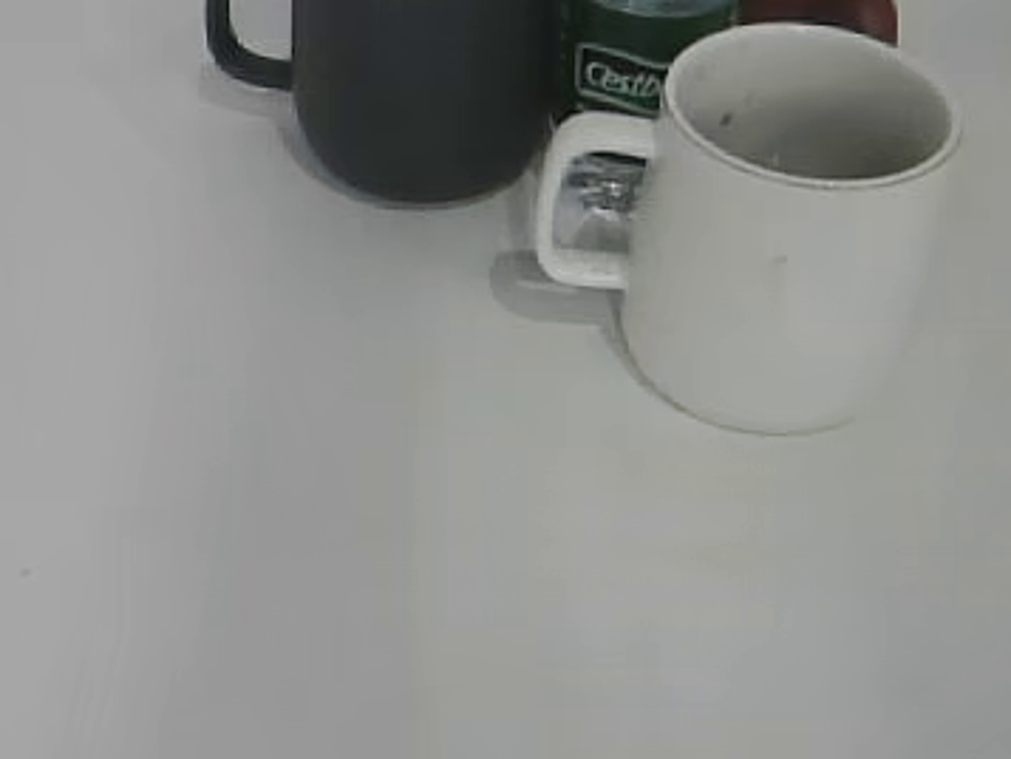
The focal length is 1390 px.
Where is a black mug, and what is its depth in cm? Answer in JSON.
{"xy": [414, 72], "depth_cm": 44.4}
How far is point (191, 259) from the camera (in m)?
0.460
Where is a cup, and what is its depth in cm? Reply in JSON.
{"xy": [800, 145], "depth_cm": 42.9}
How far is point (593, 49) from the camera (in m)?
0.444
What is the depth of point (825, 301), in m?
0.384
